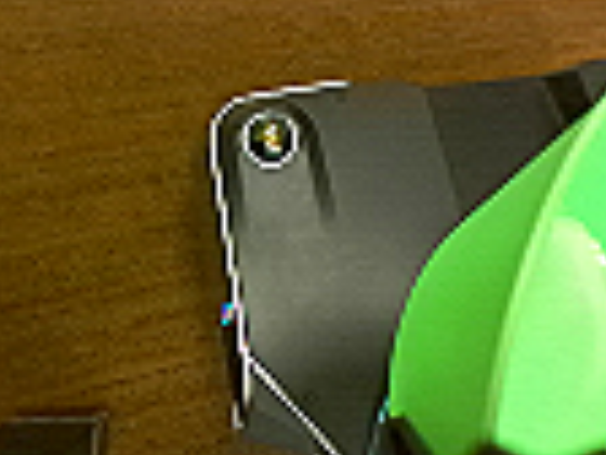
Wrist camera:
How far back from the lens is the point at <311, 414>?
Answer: 40.6 centimeters
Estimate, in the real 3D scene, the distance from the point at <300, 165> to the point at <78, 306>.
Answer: 38.5 centimeters
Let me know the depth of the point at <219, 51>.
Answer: 73.7 centimeters
